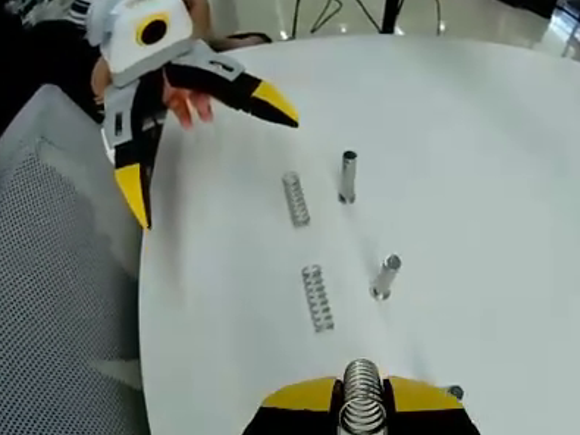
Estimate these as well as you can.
Question: Give me the depth of point (408,244). Use m.
Answer: 0.256 m

Question: Depth reading at point (304,193), in m?
Answer: 0.301 m

Question: How far is point (304,193) located from point (408,244), in m?
Answer: 0.110 m

Question: what is distance of point (131,240) to the camera
Use m.
Answer: 0.313 m

Question: how far away is point (209,387) from the camera in this shot
Use m.
Answer: 0.212 m

